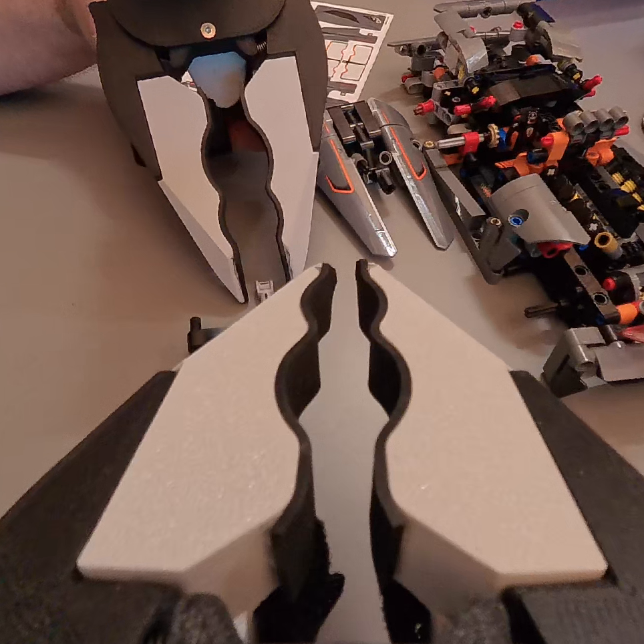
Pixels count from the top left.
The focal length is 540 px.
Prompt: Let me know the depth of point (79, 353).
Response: Close to 246 mm.

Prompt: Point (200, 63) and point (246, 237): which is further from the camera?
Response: Point (246, 237) is further.

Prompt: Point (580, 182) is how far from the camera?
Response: I'd estimate 266 mm.

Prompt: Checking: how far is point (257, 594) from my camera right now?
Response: I'd say 74 mm.

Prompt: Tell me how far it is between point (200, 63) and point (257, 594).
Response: About 235 mm, straight-line.

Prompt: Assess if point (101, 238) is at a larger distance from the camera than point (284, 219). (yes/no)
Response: yes

